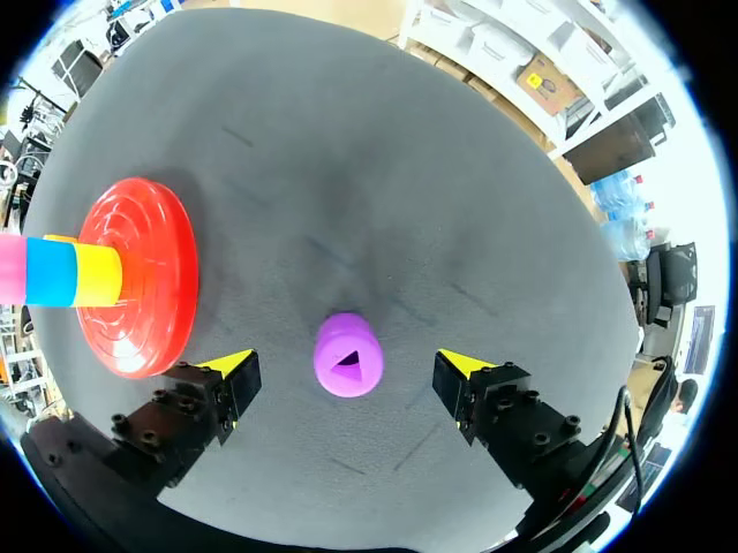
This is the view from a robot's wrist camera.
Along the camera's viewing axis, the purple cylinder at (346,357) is 10.2 centimetres out.
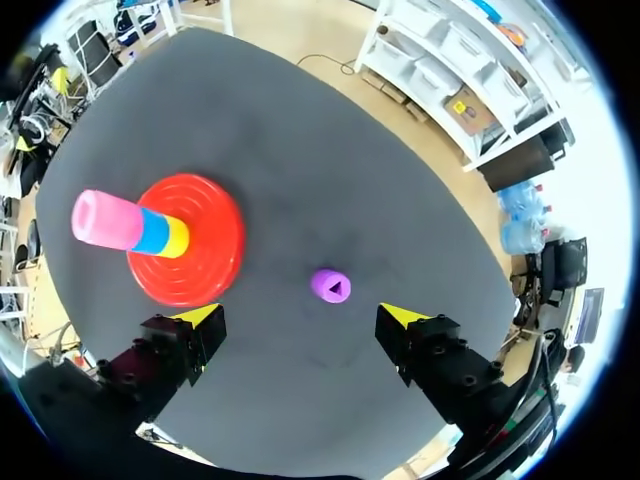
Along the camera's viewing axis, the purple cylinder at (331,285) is 20.8 centimetres out.
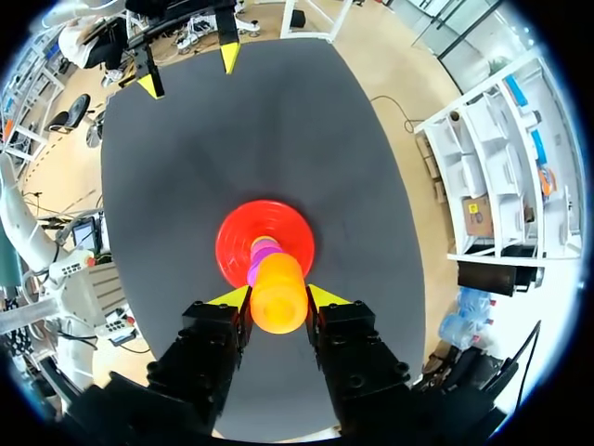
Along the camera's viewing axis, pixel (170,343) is 30.6 centimetres out.
